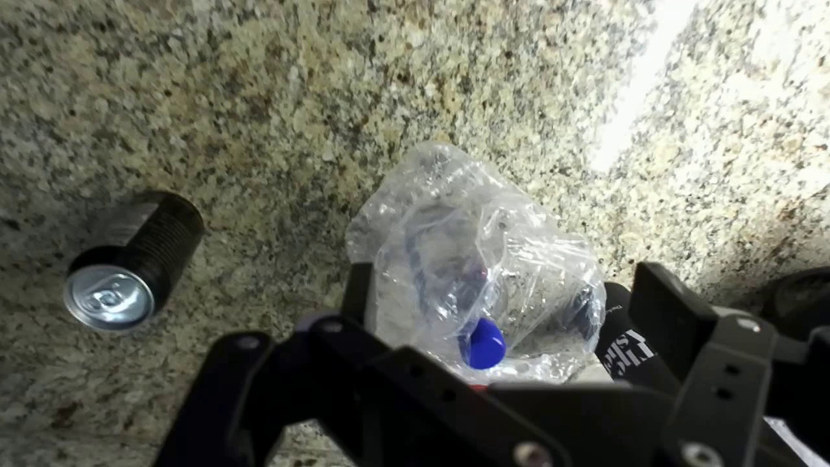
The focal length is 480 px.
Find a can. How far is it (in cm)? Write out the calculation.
Location: (165, 240)
Endpoints: (85, 324), (186, 199)
Size in pixels = √((186 − 85)² + (324 − 199)²) = 161 px
Physical size ≈ 12.6 cm
Distance = focal length × physical size / size in pixels = 480 × 12.6 / 161 = 37.6 cm
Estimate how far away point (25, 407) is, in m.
0.427
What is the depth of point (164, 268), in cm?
33.7
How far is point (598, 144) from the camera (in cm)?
45.3
